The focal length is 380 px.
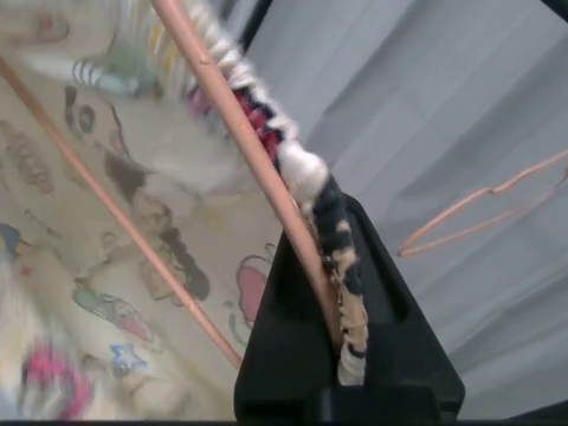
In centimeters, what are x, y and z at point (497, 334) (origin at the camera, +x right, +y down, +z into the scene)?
(63.4, 36.0, 111.0)

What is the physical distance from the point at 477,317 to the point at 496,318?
0.223 ft

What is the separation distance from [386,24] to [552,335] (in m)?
1.04

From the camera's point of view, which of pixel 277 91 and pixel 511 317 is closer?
pixel 511 317

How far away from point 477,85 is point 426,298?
69.6 cm

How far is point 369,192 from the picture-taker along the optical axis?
4.578ft

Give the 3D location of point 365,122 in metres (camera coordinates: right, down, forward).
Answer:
(0.290, -0.325, 1.363)

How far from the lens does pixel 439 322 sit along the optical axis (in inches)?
49.98

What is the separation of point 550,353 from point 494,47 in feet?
2.73

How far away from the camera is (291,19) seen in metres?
1.46

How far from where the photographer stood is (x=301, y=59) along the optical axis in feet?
4.91

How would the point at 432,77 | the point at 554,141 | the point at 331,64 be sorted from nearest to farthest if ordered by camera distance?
the point at 554,141, the point at 432,77, the point at 331,64

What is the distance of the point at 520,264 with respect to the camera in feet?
3.56

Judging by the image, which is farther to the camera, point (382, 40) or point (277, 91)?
point (277, 91)

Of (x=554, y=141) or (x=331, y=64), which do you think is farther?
(x=331, y=64)

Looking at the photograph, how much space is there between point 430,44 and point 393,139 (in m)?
0.31

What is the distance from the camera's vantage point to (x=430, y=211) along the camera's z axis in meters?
1.23

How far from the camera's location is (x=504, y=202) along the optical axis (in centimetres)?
108.5

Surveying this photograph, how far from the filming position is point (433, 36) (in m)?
1.14

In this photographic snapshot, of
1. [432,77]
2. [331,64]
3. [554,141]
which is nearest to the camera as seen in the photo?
[554,141]

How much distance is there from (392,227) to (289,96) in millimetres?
683

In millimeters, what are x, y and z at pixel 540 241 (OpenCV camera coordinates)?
(713, 81, 1038)

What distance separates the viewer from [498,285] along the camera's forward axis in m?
1.13
